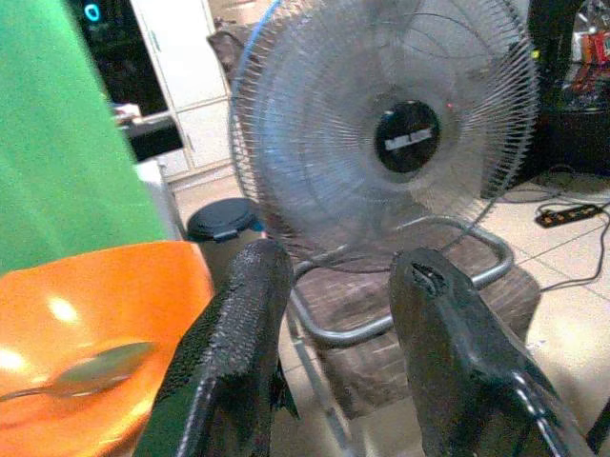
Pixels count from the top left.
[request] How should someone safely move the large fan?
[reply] Switch it off and unplug it first, then lift it by its frame while keeping fingers out of the wire cage.
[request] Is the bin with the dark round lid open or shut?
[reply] Shut
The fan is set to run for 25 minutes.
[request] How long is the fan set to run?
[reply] The fan is set to run for 25 minutes.
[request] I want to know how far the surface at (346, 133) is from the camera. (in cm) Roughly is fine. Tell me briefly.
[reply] Close to 47 cm.
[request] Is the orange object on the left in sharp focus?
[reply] No, it looks blurry.
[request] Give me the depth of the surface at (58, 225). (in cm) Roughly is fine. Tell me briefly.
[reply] Approximately 29 cm.
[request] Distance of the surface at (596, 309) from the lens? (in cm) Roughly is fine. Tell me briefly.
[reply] Approximately 97 cm.
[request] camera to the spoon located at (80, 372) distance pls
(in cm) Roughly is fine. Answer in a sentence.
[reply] Its depth is about 24 cm.
